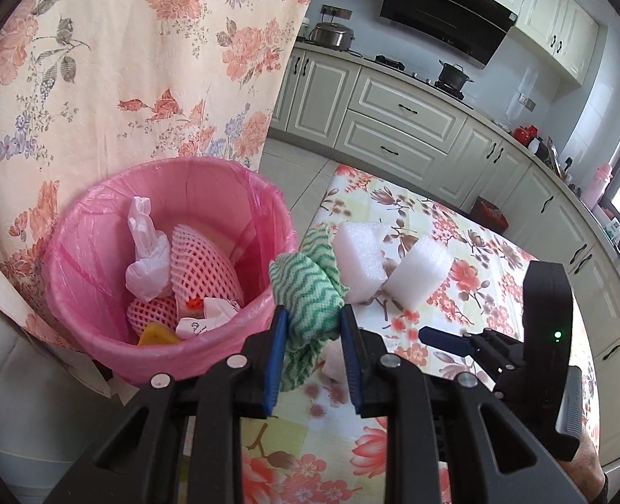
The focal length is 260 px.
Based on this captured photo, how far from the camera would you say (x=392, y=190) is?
0.48m

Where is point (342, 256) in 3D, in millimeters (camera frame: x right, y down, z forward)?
(37, 5, 287)

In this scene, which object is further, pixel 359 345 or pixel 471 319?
pixel 471 319

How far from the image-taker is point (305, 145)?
179.8cm

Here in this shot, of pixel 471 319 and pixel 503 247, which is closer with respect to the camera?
pixel 471 319

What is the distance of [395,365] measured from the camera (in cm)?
7.5

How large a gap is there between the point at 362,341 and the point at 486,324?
33.2cm

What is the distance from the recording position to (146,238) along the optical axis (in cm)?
26.8

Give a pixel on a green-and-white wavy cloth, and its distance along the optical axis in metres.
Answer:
(309,293), 0.124 metres

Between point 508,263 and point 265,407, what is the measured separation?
0.57m

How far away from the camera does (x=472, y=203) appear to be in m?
1.59

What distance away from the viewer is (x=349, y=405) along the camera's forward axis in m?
0.21

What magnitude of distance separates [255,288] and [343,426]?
19.5 cm

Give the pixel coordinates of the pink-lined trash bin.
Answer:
(87, 310)

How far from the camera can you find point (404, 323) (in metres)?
0.28

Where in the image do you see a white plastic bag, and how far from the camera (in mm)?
(147, 251), 276 mm

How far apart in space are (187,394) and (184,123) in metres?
0.37

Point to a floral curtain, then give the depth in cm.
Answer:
[129, 68], 18.0 cm

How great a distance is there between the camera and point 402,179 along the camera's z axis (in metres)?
1.69

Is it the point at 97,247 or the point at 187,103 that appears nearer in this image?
the point at 97,247

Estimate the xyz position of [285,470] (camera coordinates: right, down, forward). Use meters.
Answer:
(-0.021, 0.182, 0.155)
